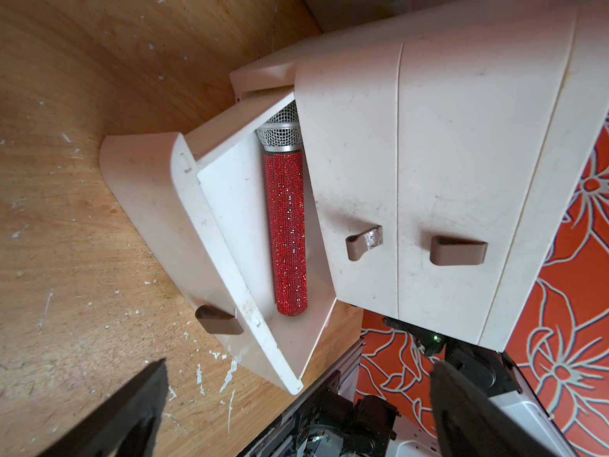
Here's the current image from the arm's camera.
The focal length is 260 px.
the microphone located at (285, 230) lateral offset from the fingertips (millimetres; count right as positive)	-9
forward fingertip travel left to the microphone (millimetres)	187
